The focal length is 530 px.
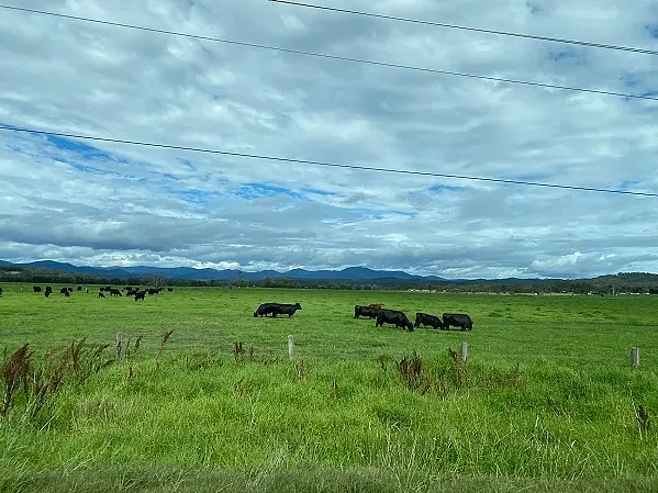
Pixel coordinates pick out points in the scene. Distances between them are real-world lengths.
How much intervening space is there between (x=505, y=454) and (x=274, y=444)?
10.8 ft

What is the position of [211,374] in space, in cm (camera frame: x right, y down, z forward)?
(-277, 304, 1252)

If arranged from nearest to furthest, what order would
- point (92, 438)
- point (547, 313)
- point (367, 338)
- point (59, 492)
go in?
1. point (59, 492)
2. point (92, 438)
3. point (367, 338)
4. point (547, 313)

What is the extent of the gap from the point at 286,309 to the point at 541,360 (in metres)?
32.9

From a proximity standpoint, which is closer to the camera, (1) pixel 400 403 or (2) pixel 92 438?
(2) pixel 92 438

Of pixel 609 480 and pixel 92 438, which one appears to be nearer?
pixel 609 480

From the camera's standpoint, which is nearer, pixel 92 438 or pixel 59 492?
pixel 59 492

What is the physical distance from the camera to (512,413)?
999 cm

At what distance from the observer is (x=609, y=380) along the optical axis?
520 inches

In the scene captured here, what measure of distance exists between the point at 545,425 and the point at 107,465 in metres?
6.91

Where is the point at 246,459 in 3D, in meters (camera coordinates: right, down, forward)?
(-1.06, 2.74, 6.81)

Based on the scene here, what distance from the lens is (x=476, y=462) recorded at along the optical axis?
281 inches

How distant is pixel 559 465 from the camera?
684cm

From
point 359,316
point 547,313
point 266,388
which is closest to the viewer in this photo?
point 266,388

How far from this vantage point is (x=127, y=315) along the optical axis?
137 feet

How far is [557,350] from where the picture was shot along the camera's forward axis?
2726 centimetres

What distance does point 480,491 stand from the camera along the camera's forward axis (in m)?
5.44

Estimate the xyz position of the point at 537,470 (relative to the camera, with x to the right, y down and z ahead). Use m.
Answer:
(2.68, 2.88, 6.81)

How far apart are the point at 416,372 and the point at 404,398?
1508mm

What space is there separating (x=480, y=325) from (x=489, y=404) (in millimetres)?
35700

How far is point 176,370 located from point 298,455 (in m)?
6.69

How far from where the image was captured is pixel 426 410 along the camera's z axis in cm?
968

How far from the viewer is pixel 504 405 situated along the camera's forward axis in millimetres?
10455
